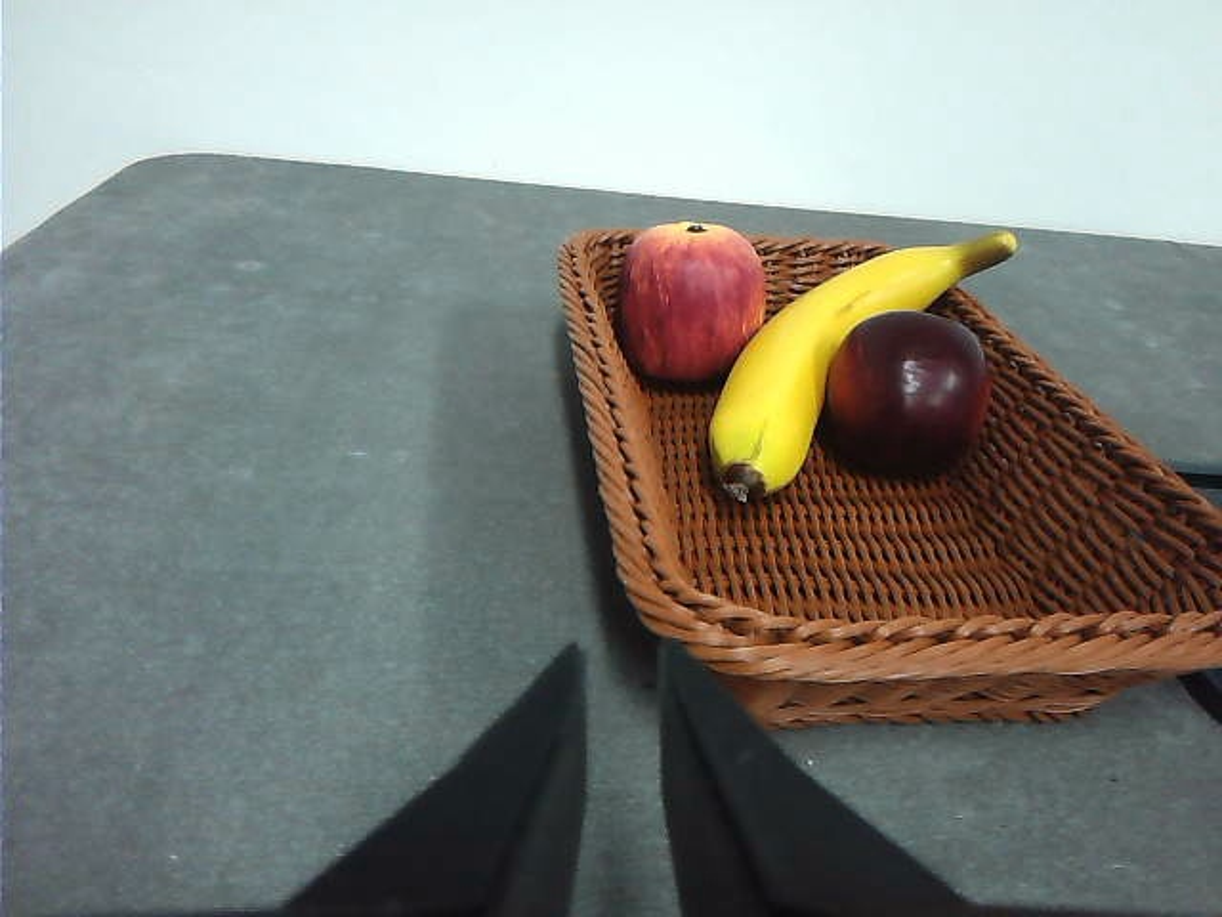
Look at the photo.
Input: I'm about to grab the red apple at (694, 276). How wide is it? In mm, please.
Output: roughly 66 mm
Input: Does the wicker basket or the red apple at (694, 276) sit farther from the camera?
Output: the red apple
